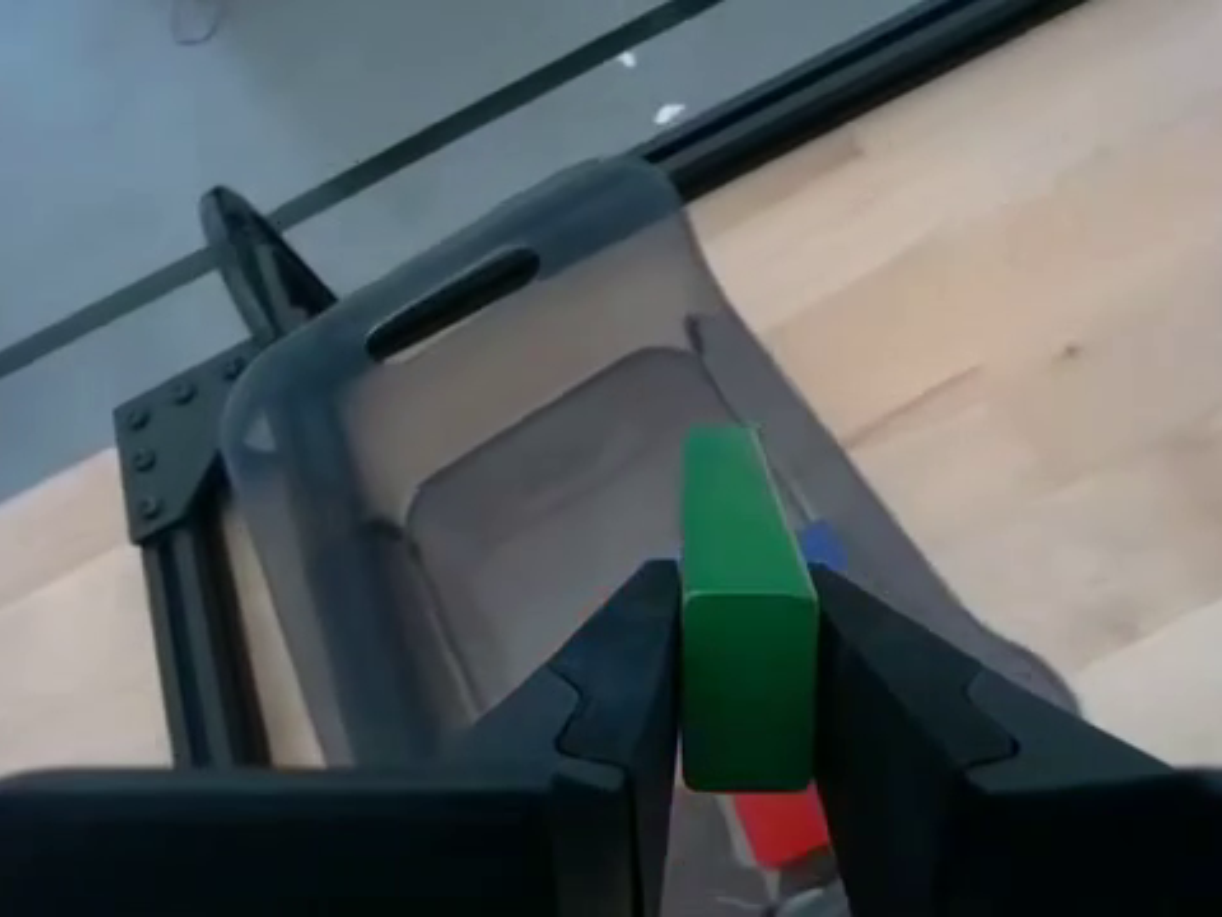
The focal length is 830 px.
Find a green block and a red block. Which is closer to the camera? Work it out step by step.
Green block: pixel (744, 607), depth ≈ 8.5 cm
Red block: pixel (777, 821), depth ≈ 20.6 cm
Compare the depths: 8.5 < 20.6
Closer: green block
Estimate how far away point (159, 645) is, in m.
0.273
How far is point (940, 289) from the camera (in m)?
0.281
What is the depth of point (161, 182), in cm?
173.5
